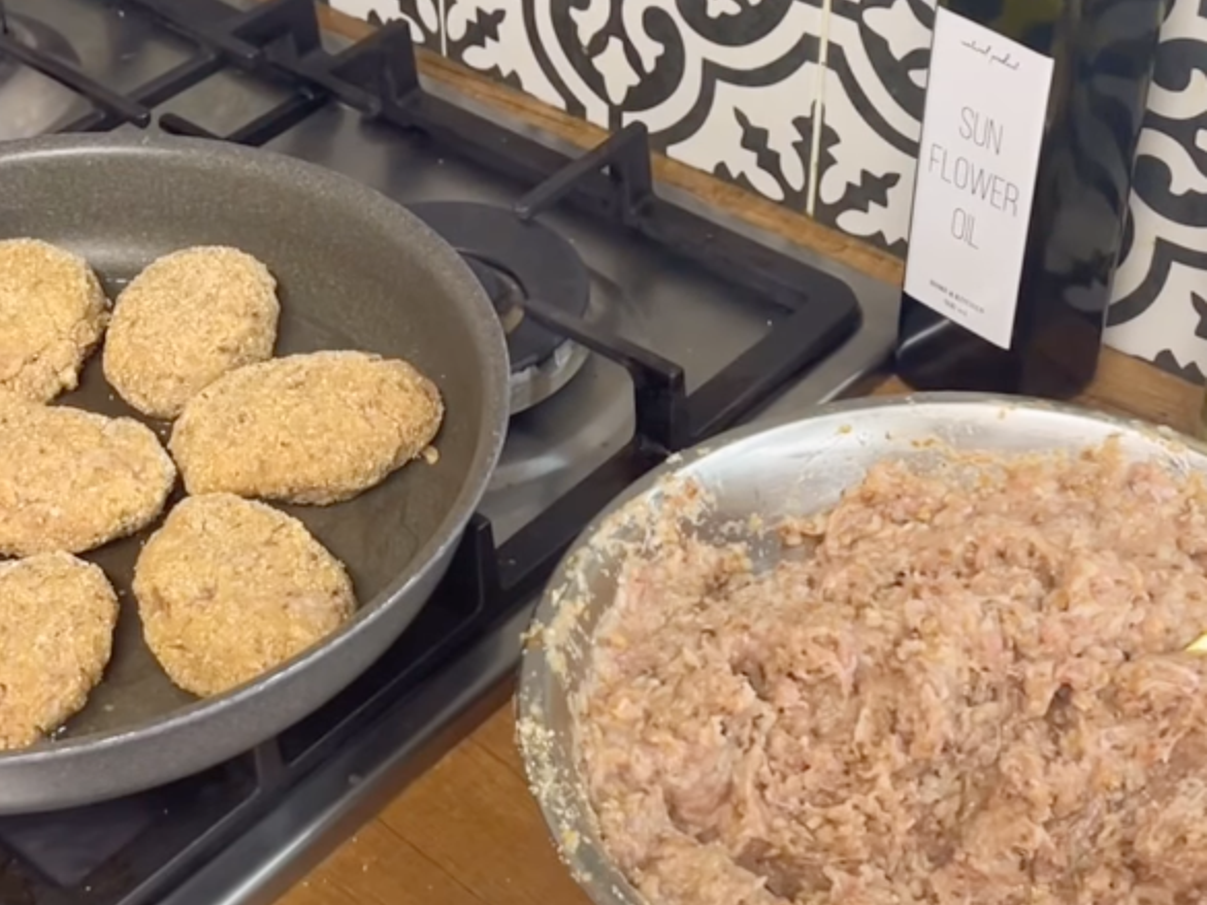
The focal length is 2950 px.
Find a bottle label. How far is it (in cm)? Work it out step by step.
Position in the image: (974, 176)
Edges: (966, 328), (987, 27)
Size in the image = √((987 - 966)² + (328 - 27)²) = 302 px
True size ≈ 9.7 cm
Distance = focal length × true size / size in the image = 2950 × 9.7 / 302 = 94.8 cm
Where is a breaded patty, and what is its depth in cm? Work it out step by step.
Position in the image: (306, 427)
Edges: (172, 450), (442, 403)
Size in the image = √((442 - 172)² + (450 - 403)²) = 274 px
True size ≈ 9.1 cm
Distance = focal length × true size / size in the image = 2950 × 9.1 / 274 = 98.0 cm
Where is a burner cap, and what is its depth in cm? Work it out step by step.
Position in the image: (514, 271)
Edges: (454, 200), (566, 345)
Size in the image = √((566 - 454)² + (345 - 200)²) = 183 px
True size ≈ 6.5 cm
Distance = focal length × true size / size in the image = 2950 × 6.5 / 183 = 104.8 cm
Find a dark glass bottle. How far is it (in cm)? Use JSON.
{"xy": [1096, 42], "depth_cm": 91.4}
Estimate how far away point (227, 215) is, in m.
1.06
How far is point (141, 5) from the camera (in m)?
1.21
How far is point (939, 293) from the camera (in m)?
0.99
